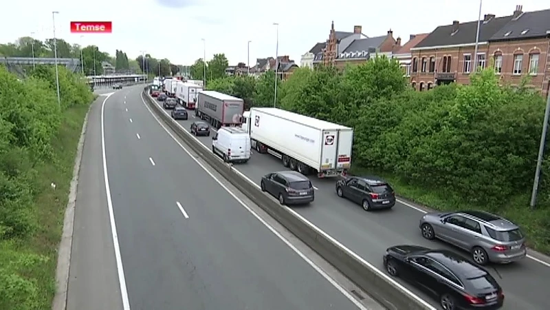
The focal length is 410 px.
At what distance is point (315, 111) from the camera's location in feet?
111

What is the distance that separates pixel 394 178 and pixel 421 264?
547 inches

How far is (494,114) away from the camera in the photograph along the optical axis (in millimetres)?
19766

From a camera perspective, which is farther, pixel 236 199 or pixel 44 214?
pixel 236 199

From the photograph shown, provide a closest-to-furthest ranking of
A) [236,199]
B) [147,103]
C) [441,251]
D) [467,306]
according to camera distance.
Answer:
[467,306], [441,251], [236,199], [147,103]

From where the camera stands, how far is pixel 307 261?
14.1m

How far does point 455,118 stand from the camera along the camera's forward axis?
21625mm

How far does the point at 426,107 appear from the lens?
26094 millimetres

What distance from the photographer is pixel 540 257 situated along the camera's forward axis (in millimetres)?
15414

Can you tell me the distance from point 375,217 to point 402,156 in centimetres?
674

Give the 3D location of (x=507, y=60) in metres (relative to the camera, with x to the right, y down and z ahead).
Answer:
(23.21, -9.46, 41.28)

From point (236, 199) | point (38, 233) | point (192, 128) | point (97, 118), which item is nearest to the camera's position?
point (38, 233)

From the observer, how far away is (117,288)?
11.8m

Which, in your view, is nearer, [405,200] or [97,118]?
[405,200]

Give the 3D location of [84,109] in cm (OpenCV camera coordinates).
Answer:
(-2629, -630, 5688)

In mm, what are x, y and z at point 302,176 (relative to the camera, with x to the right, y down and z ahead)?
(1404, 1092, 20812)

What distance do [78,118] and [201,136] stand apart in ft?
55.8

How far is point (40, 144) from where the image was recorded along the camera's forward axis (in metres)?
23.1

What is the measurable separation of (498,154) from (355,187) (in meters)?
6.79

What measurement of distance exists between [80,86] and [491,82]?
5634 cm

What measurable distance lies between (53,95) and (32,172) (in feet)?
80.0

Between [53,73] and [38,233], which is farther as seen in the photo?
[53,73]

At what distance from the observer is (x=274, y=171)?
2759 cm
